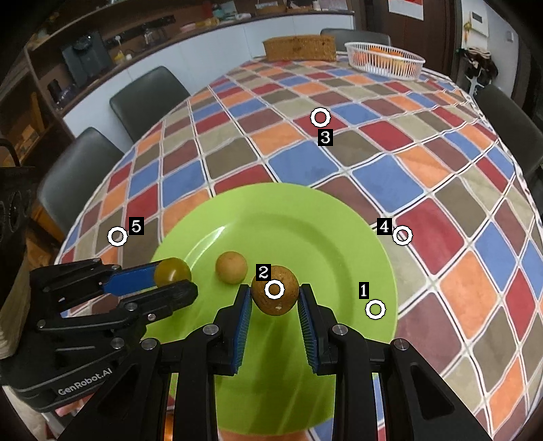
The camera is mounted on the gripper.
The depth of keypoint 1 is 0.13 meters.
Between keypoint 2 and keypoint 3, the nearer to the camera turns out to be keypoint 2.
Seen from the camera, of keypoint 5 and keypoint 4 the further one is keypoint 5.
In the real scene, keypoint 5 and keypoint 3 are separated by 0.36 meters, point to point.
